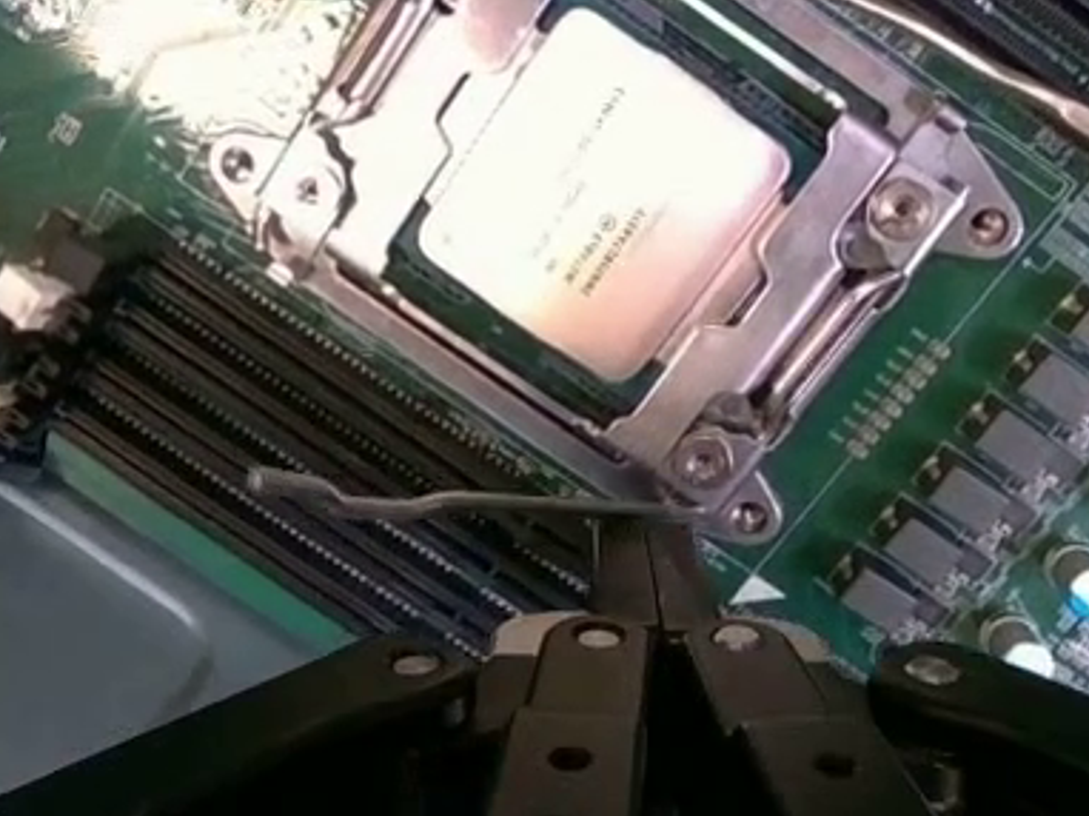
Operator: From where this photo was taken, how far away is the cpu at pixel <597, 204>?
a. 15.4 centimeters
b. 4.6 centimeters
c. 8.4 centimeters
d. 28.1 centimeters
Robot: a.
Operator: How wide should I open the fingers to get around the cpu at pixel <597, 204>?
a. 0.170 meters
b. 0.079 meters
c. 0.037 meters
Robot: c.
